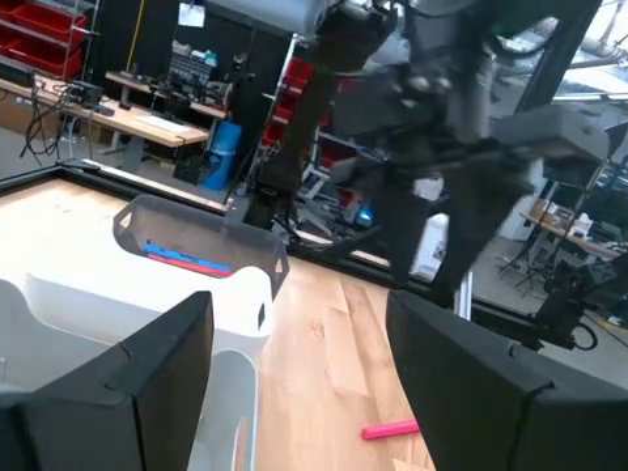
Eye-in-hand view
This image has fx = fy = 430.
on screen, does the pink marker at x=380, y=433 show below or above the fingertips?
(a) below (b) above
(a) below
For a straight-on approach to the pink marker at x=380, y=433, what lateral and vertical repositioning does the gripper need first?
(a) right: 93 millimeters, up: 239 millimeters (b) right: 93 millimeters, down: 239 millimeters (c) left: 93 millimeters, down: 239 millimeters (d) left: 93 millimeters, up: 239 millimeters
(b) right: 93 millimeters, down: 239 millimeters
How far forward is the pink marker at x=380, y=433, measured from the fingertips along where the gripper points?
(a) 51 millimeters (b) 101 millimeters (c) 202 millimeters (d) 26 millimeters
(c) 202 millimeters
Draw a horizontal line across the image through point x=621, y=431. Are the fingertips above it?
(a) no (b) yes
(b) yes
